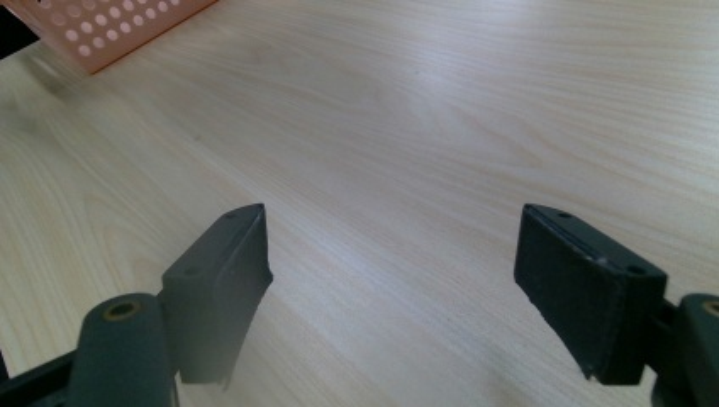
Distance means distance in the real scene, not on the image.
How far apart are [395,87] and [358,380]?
0.186 m

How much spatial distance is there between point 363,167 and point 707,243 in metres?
0.156

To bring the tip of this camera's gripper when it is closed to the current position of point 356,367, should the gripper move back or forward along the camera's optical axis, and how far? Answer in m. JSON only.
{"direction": "forward", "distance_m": 0.033}

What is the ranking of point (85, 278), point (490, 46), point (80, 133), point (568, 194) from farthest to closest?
point (80, 133) → point (490, 46) → point (85, 278) → point (568, 194)

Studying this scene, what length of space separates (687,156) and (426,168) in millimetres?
122

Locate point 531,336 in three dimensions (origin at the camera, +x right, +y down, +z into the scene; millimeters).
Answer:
(65, 51, 139)

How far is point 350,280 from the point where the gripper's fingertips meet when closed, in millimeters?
65

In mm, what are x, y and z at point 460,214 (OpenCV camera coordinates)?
(49, 6, 179)

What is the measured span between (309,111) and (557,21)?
0.618ft

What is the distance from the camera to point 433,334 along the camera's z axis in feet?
0.482

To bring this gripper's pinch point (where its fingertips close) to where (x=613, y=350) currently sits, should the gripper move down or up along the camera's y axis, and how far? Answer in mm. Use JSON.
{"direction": "down", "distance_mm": 21}

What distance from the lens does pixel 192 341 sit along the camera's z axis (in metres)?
0.068

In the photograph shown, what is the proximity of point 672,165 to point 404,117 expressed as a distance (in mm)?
137

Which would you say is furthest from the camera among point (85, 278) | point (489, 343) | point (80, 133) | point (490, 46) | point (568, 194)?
point (80, 133)

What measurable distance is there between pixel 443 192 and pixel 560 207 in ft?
0.178

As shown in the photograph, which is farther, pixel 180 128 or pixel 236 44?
pixel 236 44

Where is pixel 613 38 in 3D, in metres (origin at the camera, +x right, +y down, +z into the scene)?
(0.164, -0.107, 0.236)

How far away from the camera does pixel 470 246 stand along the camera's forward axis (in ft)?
0.549

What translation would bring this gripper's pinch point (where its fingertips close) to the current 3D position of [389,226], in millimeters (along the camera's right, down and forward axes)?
(6, 5, 71)

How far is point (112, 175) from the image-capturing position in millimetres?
259

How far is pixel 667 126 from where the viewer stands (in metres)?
0.185

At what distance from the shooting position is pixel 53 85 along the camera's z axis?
0.380m

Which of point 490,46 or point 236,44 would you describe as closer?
point 490,46

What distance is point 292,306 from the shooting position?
16.8 centimetres

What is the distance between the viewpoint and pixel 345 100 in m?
0.255

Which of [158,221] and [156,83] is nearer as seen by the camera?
[158,221]

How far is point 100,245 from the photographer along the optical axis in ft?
0.717
